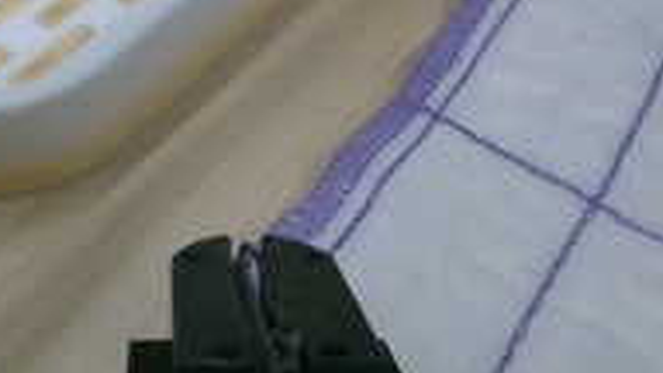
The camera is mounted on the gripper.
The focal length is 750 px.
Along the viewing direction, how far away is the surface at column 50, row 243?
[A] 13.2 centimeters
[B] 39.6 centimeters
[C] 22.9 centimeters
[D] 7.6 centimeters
A
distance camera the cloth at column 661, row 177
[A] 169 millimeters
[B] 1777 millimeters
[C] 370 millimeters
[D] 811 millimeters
A
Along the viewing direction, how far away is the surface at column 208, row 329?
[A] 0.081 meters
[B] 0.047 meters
A
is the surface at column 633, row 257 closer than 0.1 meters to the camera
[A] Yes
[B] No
B
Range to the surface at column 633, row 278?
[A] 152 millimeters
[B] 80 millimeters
A
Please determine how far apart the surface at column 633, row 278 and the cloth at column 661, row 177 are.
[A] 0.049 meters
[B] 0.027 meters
B
